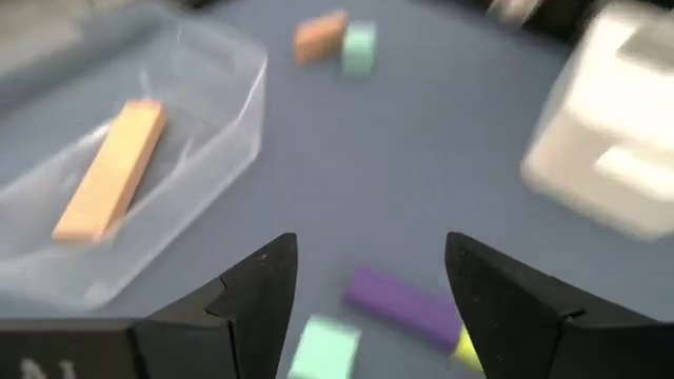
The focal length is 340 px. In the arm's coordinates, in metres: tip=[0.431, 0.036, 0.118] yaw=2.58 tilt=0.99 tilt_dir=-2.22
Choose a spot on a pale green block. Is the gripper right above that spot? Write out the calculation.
Pale green block: pixel (329, 341)
Going straight down, the gripper lands at: (333, 337)
Error right in the image ≈ -0.003 m
Error up in the image ≈ -0.002 m
Image right, in the arm's axes = (cos(yaw), sin(yaw)) = (cos(2.58), sin(2.58)) = (-0.846, 0.533)
Image up, in the arm's axes = (-sin(yaw), cos(yaw)) = (-0.533, -0.846)
Move = error right * image right + error up * image up = -0.003 * (-0.846, 0.533) + (-0.002) * (-0.533, -0.846) = (0.004, 0.000) m
Target = tip + move = (0.431, 0.036) + (0.004, 0.000) = (0.435, 0.036) m
Length of the move = sqrt(0.004^2 + 0.000^2) = 0.004 m
Lined up (within 0.02 m)? 0.004 < 0.02, so yes
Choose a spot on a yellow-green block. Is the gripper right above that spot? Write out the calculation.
Yellow-green block: pixel (464, 353)
Going straight down, the gripper lands at: (333, 337)
Error right in the image ≈ 0.081 m
Error up in the image ≈ -0.006 m
Image right, in the arm's axes = (cos(yaw), sin(yaw)) = (cos(2.58), sin(2.58)) = (-0.846, 0.533)
Image up, in the arm's axes = (-sin(yaw), cos(yaw)) = (-0.533, -0.846)
Move = error right * image right + error up * image up = 0.081 * (-0.846, 0.533) + (-0.006) * (-0.533, -0.846) = (-0.065, 0.048) m
Target = tip + move = (0.431, 0.036) + (-0.065, 0.048) = (0.366, 0.084) m
Length of the move = sqrt((-0.065)^2 + 0.048^2) = 0.081 m
Lined up (within 0.02 m)? 0.081 >= 0.02, so no
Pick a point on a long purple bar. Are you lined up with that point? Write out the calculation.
Long purple bar: pixel (427, 315)
Going straight down, the gripper lands at: (333, 337)
Error right in the image ≈ 0.058 m
Error up in the image ≈ 0.014 m
Image right, in the arm's axes = (cos(yaw), sin(yaw)) = (cos(2.58), sin(2.58)) = (-0.846, 0.533)
Image up, in the arm's axes = (-sin(yaw), cos(yaw)) = (-0.533, -0.846)
Move = error right * image right + error up * image up = 0.058 * (-0.846, 0.533) + 0.014 * (-0.533, -0.846) = (-0.057, 0.019) m
Target = tip + move = (0.431, 0.036) + (-0.057, 0.019) = (0.374, 0.055) m
Length of the move = sqrt((-0.057)^2 + 0.019^2) = 0.060 m
Lined up (within 0.02 m)? 0.060 >= 0.02, so no
